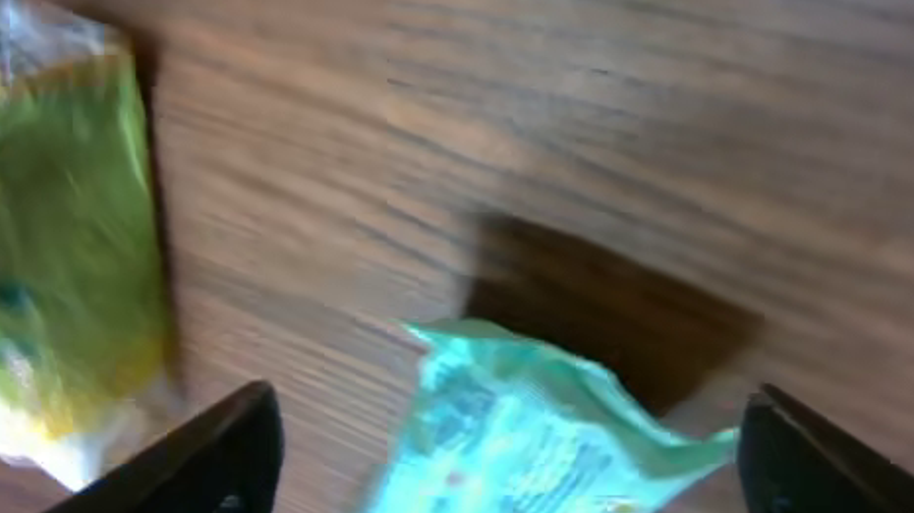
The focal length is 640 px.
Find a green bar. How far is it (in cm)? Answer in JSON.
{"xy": [34, 228], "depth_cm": 16.0}
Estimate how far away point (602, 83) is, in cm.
15.7
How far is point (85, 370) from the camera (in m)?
0.178
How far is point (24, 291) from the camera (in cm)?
16.2
